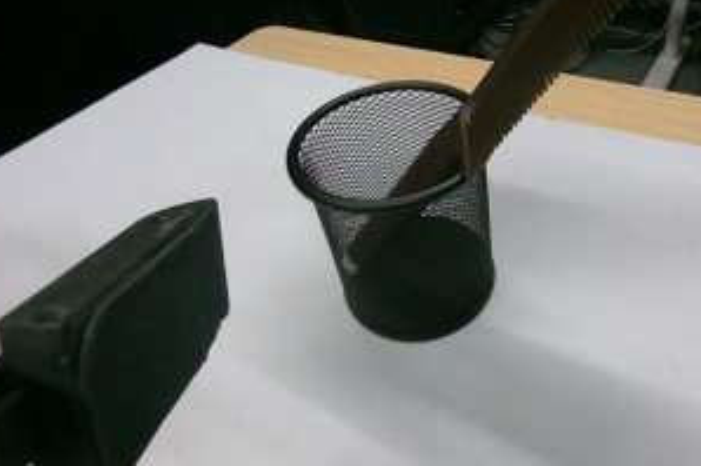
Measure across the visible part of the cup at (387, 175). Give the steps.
Real span ≈ 12.8 cm
Endpoints: (365, 87), (430, 340)
Span in the image = √((430 - 365)² + (340 - 87)²) = 261 px
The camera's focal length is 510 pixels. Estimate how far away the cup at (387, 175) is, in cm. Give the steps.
Depth = focal length · real span / span in the image = 510 · 12.8 / 261 = 25.0 cm
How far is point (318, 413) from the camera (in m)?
0.232
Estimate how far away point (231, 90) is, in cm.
46.8
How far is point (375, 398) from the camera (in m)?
0.234
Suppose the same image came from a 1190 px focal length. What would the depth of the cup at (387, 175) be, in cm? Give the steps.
Depth = focal length · real span / span in the image = 1190 · 12.8 / 261 = 58.4 cm
